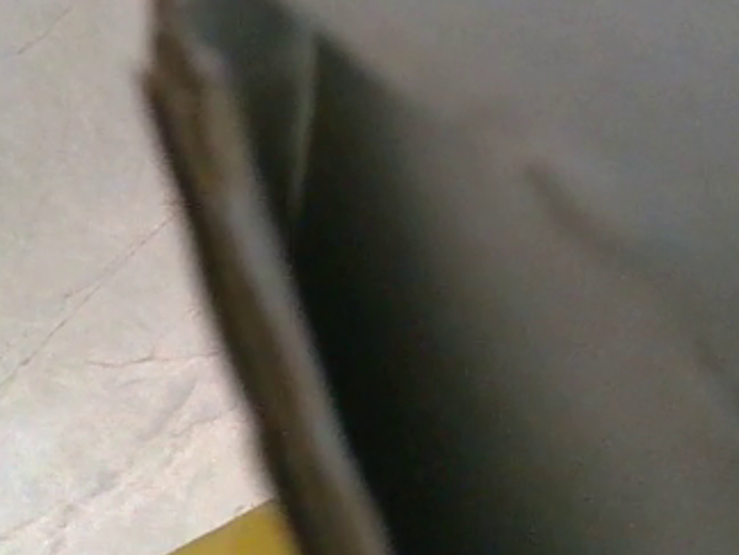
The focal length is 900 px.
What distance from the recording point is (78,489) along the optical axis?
22.1cm

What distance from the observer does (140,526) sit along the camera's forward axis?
0.233 metres

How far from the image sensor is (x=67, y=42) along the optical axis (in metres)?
0.202

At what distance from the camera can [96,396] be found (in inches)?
8.67

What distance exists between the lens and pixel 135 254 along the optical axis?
220mm

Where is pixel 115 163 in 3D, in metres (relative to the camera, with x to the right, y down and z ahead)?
(-0.061, -0.027, 0.214)

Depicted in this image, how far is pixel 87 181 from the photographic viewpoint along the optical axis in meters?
0.210

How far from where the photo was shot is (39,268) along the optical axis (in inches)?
8.13

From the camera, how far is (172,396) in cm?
23.2

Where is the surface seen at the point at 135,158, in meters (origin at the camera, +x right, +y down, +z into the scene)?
(-0.056, -0.029, 0.216)

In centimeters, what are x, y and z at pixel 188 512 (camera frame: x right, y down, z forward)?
(-4.7, 6.1, 24.1)

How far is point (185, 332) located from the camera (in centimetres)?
23.2

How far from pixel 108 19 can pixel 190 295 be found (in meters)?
0.071
